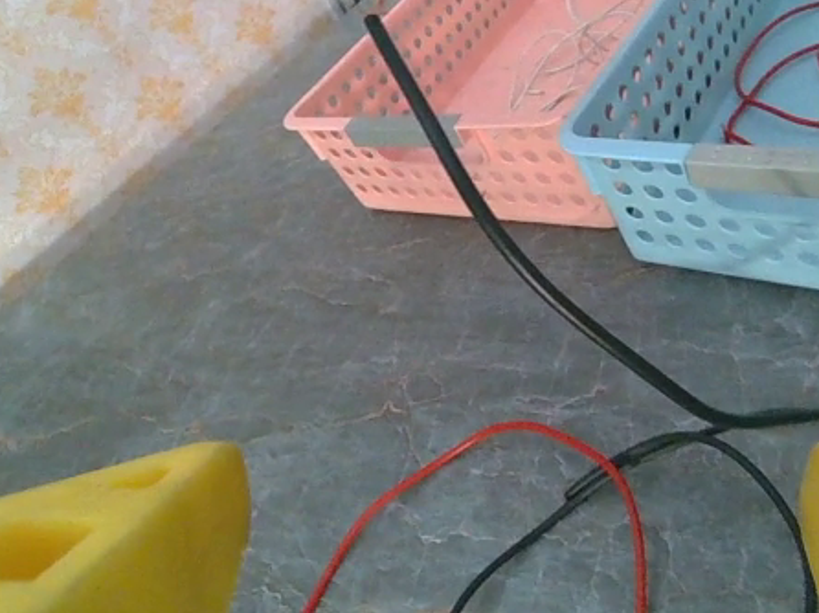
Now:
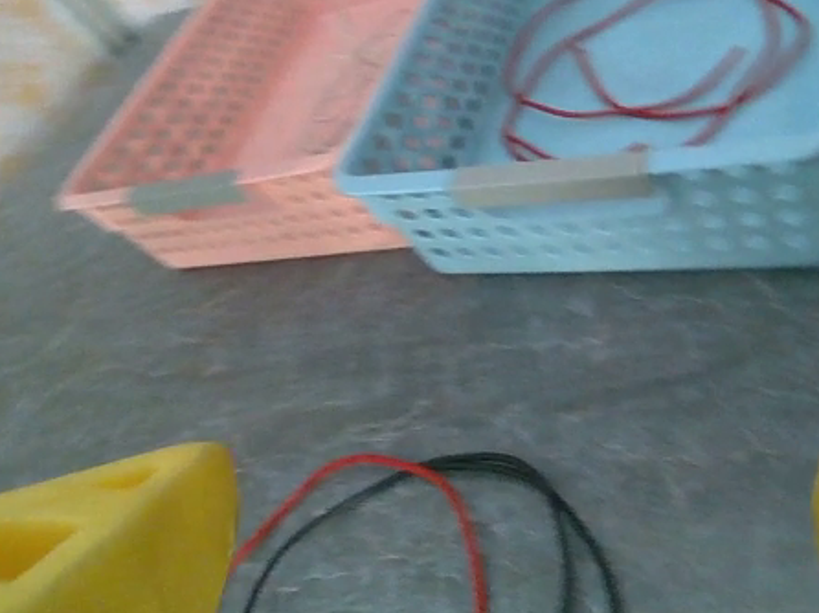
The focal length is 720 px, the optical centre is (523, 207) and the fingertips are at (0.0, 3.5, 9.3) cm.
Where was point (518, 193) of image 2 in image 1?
[761, 179]
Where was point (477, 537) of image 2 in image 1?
[644, 539]
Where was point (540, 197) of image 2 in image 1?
[785, 187]
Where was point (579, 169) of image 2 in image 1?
out of view
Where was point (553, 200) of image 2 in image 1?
[798, 194]
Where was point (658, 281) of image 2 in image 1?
out of view
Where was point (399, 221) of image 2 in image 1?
[612, 193]
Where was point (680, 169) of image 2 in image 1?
out of view
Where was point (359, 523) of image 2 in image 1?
[515, 493]
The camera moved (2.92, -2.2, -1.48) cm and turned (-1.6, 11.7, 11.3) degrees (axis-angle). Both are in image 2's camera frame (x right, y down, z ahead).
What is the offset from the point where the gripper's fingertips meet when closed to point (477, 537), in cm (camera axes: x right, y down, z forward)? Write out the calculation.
Same point in image 1: (644, 539)
Lens distortion: small
Corrected for the turn = (644, 539) rotated by (1.6, -11.7, -11.3) degrees = (555, 493)
Parallax in x = 555 − 477 = 78 px
Pixels from centre = 555 − 523 = 32 px
Depth = (focal length × move right − pixels from centre × move ahead) ÷ parallax = (720 × 2.92 − 32 × (-1.48)) ÷ 78 = (2102.4 − (-47.36)) ÷ 78 = 2149.76 ÷ 78 = 27.6 cm
Right of the camera ≈ -1.8 cm
Down from the camera ≈ 12.8 cm
From the fingertips = (right, down, depth) − fingertips = (-1.8, 12.8, 27.6) − (0.0, 3.5, 9.3) = (-1.8, 9.3, 18.3) cm
Would the fingertips close on that exact spot? no
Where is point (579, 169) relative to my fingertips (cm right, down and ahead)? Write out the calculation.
Same point in image 1: out of view, so can't triangulate
Depth by eye ≈ 25.6 cm
Right of the camera = (x − centre x) × depth ÷ focal length = (579 − 523) × 25.6 ÷ 720 = 2.0 cm
Down from the camera = (y − centre y) × depth ÷ focal length = (169 − 207) × 25.6 ÷ 720 = -1.4 cm
From the fingertips = (right, down, depth) − fingertips = (2.0, -1.4, 25.6) − (0.0, 3.5, 9.3) = (2.0, -4.9, 16.3) cm
Would the fingertips close on that exact spot? no
